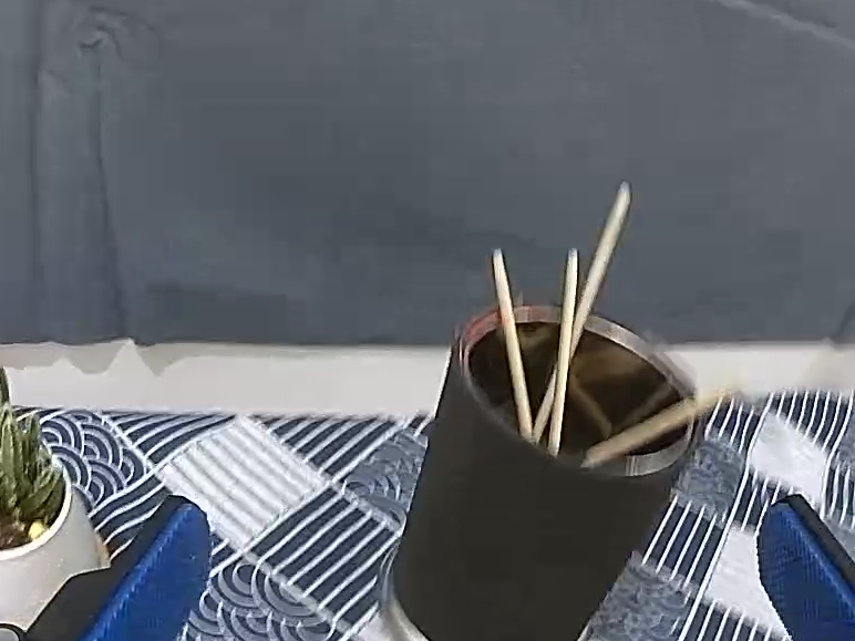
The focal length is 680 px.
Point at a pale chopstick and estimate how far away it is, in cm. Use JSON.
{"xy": [504, 297], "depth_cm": 29.2}
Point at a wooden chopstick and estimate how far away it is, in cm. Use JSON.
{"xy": [694, 407], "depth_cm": 26.4}
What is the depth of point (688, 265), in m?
0.546
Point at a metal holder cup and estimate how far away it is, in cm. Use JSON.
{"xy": [516, 537], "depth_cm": 24.8}
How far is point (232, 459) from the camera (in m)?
0.381
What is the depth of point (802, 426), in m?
0.539
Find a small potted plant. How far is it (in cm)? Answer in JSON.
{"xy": [12, 521], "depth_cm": 23.1}
